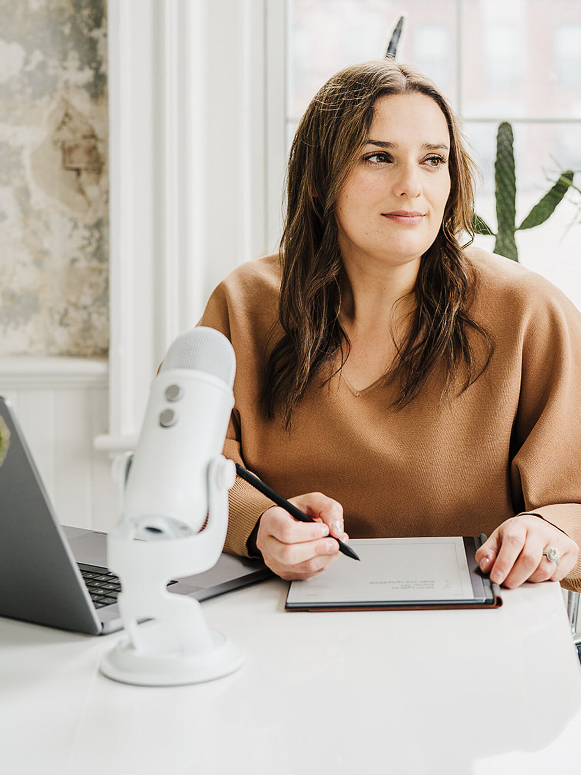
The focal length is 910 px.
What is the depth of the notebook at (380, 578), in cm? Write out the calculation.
Edges: (288, 590), (498, 587)
True size across the line of sight ≈ 23.3 cm
Size in the image = sqrt((498 - 288)^2 + (590 - 587)^2) = 210 px
Distance = focal length * true size / size in the image = 910 * 23.3 / 210 = 101.0 cm
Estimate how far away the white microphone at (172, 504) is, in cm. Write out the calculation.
Edges: (176, 339), (174, 686)
True size across the line of sight ≈ 29.3 cm
Size in the image = sqrt((176 - 174)^2 + (686 - 339)^2) = 347 px
Distance = focal length * true size / size in the image = 910 * 29.3 / 347 = 76.8 cm
